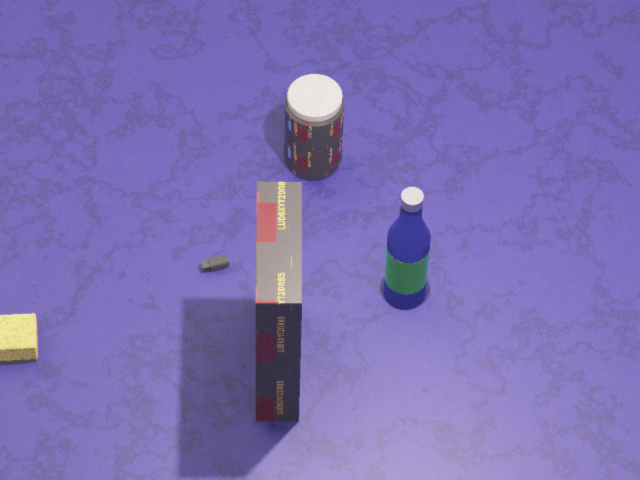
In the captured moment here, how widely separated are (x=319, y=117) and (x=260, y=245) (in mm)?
363

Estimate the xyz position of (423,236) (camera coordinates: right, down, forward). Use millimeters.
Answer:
(141, -5, 3537)

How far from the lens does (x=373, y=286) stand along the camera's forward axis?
3.678 metres

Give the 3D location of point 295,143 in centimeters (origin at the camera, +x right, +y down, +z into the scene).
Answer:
(-3.5, -13.9, 372.4)

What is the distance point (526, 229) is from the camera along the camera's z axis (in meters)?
3.741

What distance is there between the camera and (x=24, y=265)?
3687 millimetres

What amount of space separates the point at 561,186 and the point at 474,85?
0.733ft

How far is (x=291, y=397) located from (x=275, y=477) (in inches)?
4.33

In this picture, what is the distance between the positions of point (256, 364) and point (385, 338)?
0.268 metres

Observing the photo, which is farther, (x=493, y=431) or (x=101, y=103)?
(x=101, y=103)

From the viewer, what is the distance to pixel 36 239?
146.20 inches

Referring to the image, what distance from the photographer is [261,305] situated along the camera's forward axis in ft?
10.869

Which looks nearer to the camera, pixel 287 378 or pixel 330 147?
pixel 287 378

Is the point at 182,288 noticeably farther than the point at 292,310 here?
Yes

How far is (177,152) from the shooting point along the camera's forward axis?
3.810 m

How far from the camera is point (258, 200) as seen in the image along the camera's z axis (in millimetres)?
3403

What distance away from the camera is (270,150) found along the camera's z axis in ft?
12.518
